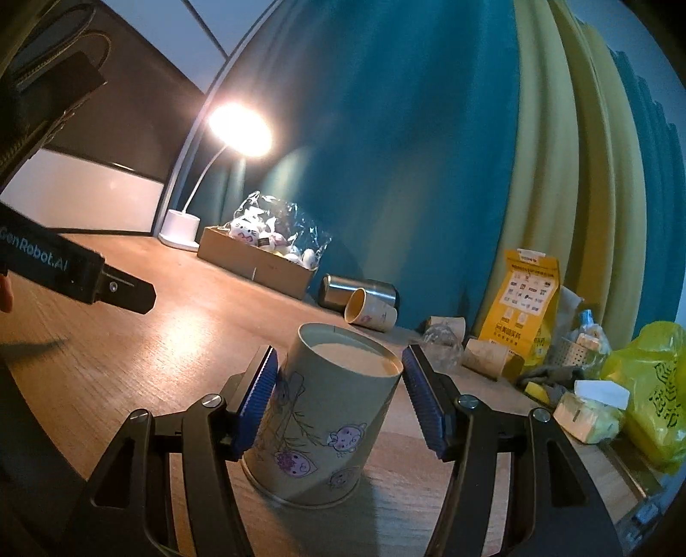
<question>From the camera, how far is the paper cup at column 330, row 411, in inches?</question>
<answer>3.7 inches</answer>
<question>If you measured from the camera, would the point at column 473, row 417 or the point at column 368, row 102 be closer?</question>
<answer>The point at column 473, row 417</answer>
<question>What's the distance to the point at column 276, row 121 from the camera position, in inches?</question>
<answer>22.3 inches</answer>
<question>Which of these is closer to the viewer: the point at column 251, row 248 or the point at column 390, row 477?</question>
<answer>The point at column 390, row 477</answer>
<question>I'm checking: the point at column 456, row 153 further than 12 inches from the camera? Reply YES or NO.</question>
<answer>YES</answer>
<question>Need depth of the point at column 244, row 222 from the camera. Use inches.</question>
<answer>20.6 inches</answer>
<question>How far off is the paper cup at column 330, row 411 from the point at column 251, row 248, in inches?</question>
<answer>18.4 inches</answer>
